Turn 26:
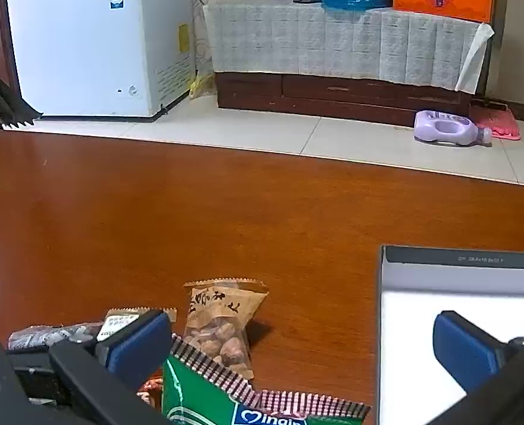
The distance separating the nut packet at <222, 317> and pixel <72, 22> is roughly 2013 millimeters.
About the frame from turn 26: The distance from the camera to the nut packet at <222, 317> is 283 millimeters.
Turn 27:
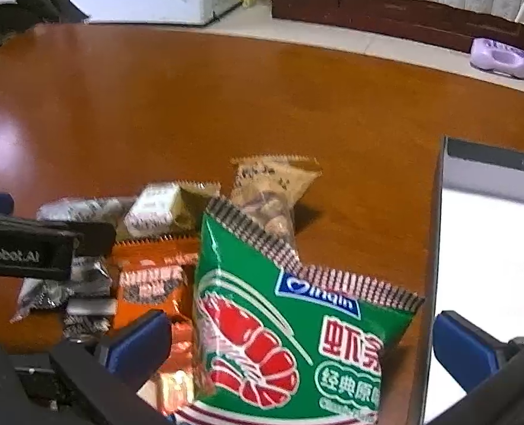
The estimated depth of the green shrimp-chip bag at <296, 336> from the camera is 150 millimeters.
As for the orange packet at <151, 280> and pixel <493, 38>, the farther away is pixel <493, 38>.
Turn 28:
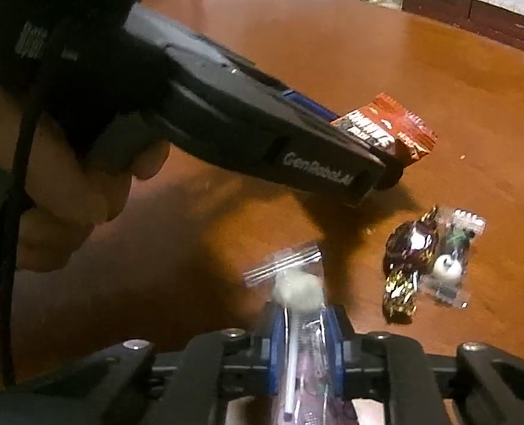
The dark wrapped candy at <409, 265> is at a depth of 205 millimeters.
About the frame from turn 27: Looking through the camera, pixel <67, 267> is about 191 millimeters away.
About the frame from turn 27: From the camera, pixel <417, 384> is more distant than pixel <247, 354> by 42 millimeters.
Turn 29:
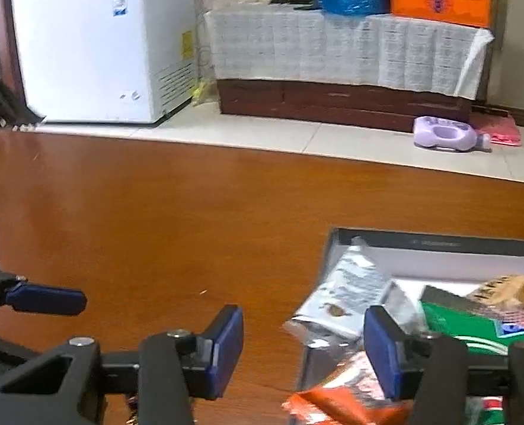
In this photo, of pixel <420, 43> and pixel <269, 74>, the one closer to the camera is pixel <420, 43>.
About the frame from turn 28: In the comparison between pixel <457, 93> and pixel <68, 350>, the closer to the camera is pixel <68, 350>.
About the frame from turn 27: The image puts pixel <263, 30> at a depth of 1830 millimeters.
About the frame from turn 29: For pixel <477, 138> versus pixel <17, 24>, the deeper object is pixel <17, 24>.
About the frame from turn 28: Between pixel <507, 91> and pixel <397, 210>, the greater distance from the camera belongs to pixel <507, 91>.
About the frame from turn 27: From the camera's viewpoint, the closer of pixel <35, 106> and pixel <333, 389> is pixel <333, 389>.
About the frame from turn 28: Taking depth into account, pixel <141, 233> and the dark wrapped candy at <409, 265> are 144 millimeters apart.
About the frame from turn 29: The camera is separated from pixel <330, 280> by 268 millimeters.
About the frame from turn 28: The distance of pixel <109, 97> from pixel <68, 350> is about 128 millimeters.
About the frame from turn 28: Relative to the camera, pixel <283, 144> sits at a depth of 132 millimeters.
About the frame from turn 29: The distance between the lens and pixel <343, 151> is 1669 millimeters.
